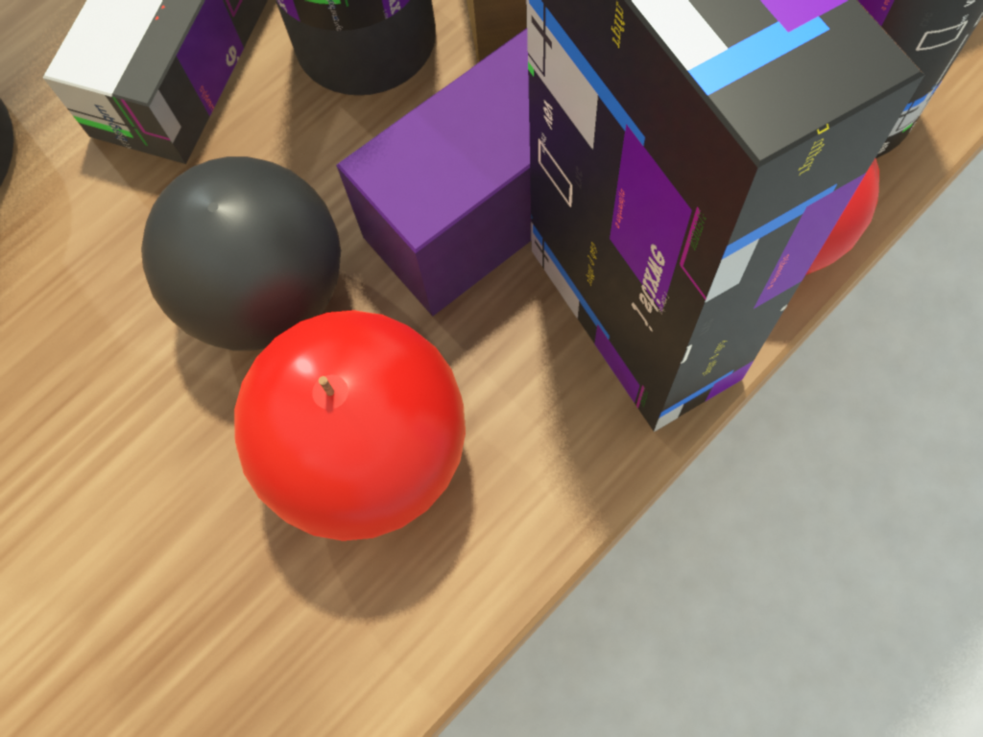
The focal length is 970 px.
The box near (697,170) — depth? Measure in inches. Number only. -> 7.9
depth from camera for the block near (450,180)
Measure in inches. Number only. -> 12.6
What's the distance from my viewpoint to the spot at (395,59)? Measure in inches. Number only. -> 15.0
How far does the spot at (715,348) lie from the point of view of this shot? Measure in inches. Number only. -> 11.2
Do you think the ball near (240,252) or the spot at (77,80) is closer to the camera? -> ball near (240,252)
I'd like the distance from the camera to the spot at (647,589). Measure in inches. Number only. -> 47.4
